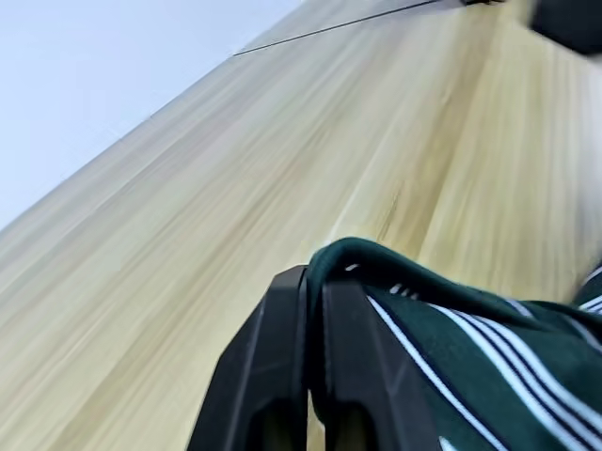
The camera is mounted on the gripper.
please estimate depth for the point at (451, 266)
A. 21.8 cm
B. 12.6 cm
A

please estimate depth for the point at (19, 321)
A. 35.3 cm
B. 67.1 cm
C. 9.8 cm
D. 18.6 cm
A

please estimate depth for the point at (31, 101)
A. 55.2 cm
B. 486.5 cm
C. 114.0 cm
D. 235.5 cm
A

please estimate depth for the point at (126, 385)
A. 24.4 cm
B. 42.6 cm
A

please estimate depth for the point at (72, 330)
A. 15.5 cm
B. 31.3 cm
B

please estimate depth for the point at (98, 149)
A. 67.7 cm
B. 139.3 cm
A

